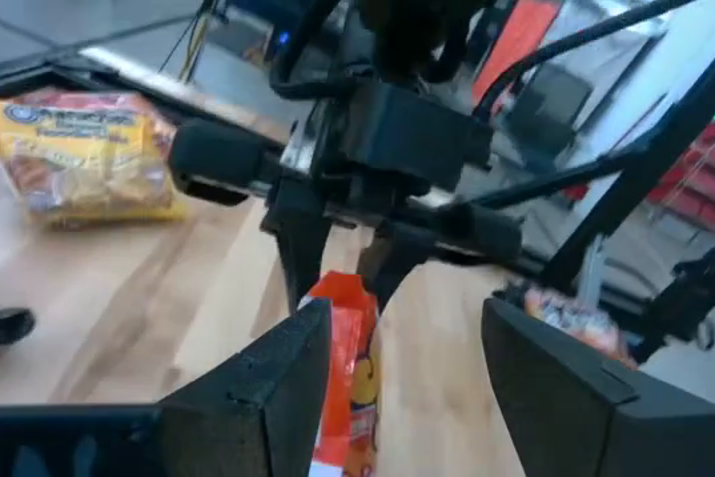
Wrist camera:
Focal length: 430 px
Fingertips to the orange noodle packet at 345,377, what's the distance? (Unit: cm) Answer: 4.9 centimetres
How far forward until the jaws are level with the yellow packet at 72,151? (Unit: cm) Answer: 25.1 centimetres
Is the yellow packet at 72,151 right of the gripper or left of it? Answer: left
How much higher or lower than the tool line is the yellow packet at 72,151, as seen by the wrist camera? (Unit: cm) Answer: up 0.6 centimetres
